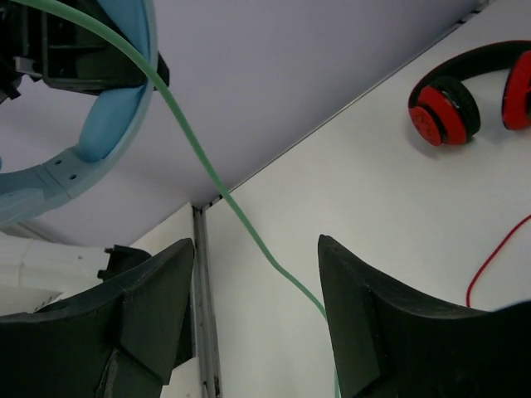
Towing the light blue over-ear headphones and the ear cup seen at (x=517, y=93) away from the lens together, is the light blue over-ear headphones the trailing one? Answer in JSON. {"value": "yes"}
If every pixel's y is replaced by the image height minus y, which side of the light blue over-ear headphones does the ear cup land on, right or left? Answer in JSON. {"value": "right"}
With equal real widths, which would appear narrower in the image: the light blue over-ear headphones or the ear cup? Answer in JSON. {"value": "the ear cup"}
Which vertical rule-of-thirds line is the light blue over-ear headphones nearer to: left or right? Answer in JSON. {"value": "left"}
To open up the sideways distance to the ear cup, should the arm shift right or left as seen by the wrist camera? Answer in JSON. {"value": "left"}
